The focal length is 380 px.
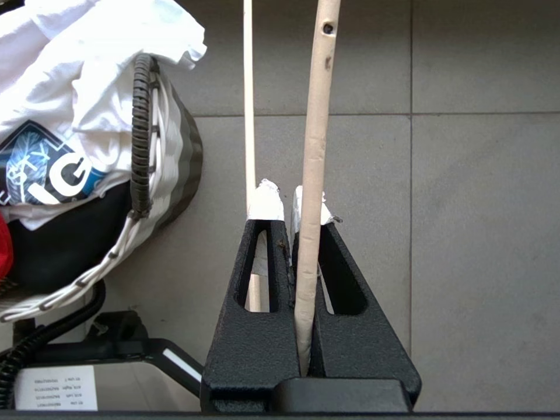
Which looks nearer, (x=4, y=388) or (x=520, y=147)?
(x=4, y=388)

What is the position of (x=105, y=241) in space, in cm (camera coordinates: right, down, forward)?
(-16.9, 3.0, 36.1)

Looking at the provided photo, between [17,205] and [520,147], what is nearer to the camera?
[17,205]

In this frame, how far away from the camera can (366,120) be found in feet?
2.215

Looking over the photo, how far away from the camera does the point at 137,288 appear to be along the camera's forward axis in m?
0.677

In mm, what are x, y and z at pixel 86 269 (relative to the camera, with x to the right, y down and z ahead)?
(-192, 59, 366)

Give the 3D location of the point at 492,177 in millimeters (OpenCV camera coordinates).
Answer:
(370, -57, 688)

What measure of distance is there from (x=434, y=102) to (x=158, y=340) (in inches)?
23.19

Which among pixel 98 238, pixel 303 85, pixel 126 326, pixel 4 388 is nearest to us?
pixel 98 238

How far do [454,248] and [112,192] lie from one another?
58.1 cm

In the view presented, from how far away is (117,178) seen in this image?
345 mm

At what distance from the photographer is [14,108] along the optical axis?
0.323m

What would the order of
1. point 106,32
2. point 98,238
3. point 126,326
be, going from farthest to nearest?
1. point 126,326
2. point 98,238
3. point 106,32

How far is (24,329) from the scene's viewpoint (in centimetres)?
46.9

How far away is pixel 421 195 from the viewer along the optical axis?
26.92 inches

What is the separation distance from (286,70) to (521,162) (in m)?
0.440

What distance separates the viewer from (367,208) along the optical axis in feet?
2.234

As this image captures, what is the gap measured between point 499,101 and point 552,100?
0.091 meters

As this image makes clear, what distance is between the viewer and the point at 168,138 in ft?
1.160

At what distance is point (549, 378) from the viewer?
70.5 centimetres

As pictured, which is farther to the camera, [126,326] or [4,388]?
[126,326]

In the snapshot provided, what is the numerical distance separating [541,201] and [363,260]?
0.329m

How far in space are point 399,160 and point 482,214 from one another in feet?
0.572
